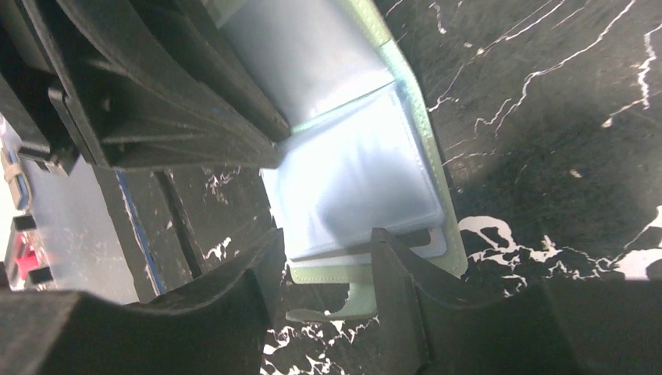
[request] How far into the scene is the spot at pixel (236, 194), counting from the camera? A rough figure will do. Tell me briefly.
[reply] Relative to the camera, the spot at pixel (236, 194) sits at a depth of 23 cm.
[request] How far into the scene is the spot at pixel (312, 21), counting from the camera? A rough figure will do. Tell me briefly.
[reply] Relative to the camera, the spot at pixel (312, 21) sits at a depth of 16 cm.
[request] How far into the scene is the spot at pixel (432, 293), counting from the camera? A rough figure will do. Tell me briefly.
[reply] Relative to the camera, the spot at pixel (432, 293) sits at a depth of 7 cm.
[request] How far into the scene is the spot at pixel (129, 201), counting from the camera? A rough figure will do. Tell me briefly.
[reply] Relative to the camera, the spot at pixel (129, 201) sits at a depth of 34 cm.
